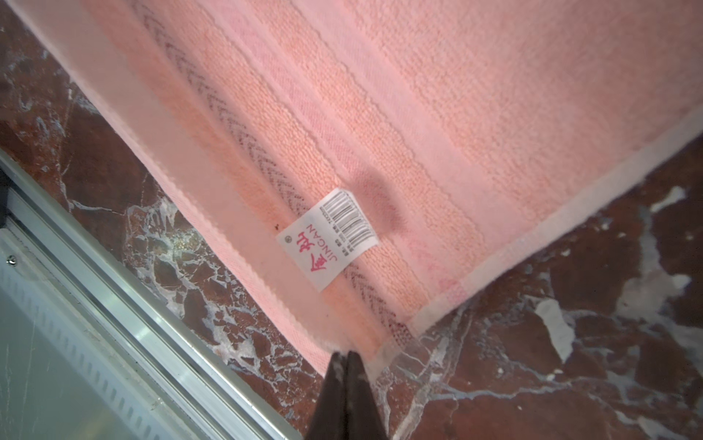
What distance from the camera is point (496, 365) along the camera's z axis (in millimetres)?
117

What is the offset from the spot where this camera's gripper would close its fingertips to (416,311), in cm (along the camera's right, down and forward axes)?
(3.8, -0.9, 2.8)

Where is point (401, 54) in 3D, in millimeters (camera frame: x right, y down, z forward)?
(24, -63, 100)

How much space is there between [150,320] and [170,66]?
170mm

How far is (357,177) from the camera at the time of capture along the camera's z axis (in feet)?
0.379

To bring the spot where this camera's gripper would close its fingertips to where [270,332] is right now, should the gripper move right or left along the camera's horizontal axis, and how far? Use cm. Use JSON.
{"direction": "left", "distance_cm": 4.4}

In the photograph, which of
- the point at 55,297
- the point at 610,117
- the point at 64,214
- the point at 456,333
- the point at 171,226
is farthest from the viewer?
the point at 55,297

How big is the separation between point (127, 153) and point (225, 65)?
0.102m

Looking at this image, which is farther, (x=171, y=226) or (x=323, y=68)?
(x=171, y=226)

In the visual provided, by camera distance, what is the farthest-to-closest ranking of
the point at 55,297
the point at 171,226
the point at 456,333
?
1. the point at 55,297
2. the point at 171,226
3. the point at 456,333

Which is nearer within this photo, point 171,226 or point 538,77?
point 538,77

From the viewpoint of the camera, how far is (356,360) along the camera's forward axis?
0.283 feet

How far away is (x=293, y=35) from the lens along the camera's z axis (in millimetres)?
111

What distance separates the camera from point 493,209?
0.341 ft

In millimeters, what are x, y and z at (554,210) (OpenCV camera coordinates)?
(85, -4, 99)

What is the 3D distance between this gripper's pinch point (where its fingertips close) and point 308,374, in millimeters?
72

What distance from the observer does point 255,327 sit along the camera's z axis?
16.0cm

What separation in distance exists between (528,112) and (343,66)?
75mm

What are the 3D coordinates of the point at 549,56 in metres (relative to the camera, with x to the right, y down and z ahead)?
(0.074, -0.055, 0.088)

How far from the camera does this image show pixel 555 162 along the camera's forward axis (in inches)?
3.72

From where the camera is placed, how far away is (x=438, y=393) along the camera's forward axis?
0.128 metres

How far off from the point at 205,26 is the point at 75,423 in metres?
0.378

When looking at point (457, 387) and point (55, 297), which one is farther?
point (55, 297)

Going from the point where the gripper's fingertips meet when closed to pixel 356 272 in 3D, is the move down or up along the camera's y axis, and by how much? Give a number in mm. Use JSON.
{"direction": "up", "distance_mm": 27}

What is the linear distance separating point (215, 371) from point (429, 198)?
184 mm

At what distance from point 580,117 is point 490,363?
0.103 m

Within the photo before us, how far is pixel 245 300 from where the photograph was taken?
158 mm
